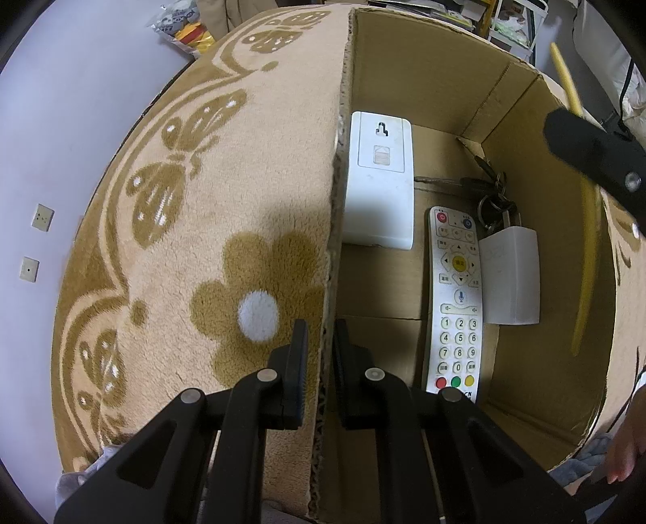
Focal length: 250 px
**The small white case at (x=511, y=274) — depth?**
12.2 cm

**Quick one: how much further out is point (x=444, y=143) than the open cardboard box at (x=408, y=65)?**
5.8 cm

**Ranking the white remote at (x=458, y=302) and point (x=219, y=275) by distance from the camera, which comes out farther?**
point (x=219, y=275)

**From where this photo was taken, how far away is point (x=114, y=299)?**
19.5 cm

